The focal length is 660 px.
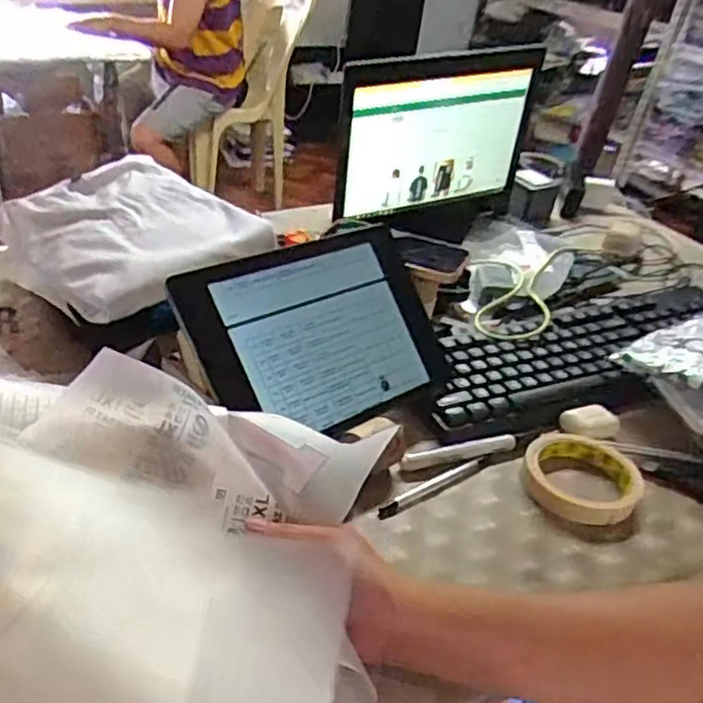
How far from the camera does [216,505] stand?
0.406 metres

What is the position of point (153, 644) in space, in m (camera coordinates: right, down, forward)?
(-0.102, 0.151, 0.311)

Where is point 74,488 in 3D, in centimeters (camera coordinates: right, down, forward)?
(-17.3, 8.5, 38.4)

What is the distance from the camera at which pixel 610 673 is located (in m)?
0.368

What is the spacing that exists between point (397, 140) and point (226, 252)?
36.4 cm

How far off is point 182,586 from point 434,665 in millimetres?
161

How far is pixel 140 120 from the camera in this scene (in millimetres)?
2722

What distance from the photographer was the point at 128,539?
1.183 feet

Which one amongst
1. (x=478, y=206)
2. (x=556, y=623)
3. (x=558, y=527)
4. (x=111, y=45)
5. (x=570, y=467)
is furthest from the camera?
(x=111, y=45)

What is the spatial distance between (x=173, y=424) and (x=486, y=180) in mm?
741

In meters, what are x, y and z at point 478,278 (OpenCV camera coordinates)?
(0.149, -0.082, 0.866)

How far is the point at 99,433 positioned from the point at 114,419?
0.053 feet

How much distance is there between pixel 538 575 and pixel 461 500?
0.091 meters

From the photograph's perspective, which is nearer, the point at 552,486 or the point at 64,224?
the point at 552,486

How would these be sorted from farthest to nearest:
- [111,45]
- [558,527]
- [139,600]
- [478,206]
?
[111,45], [478,206], [558,527], [139,600]

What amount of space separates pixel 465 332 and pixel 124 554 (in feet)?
1.657

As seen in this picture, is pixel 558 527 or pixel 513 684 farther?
pixel 558 527

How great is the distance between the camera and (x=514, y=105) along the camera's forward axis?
1.018 metres

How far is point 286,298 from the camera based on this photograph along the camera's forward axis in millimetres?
572

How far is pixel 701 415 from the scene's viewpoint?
2.108ft

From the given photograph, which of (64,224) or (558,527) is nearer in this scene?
(558,527)

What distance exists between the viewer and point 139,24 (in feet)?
8.183

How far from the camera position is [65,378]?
0.618 m
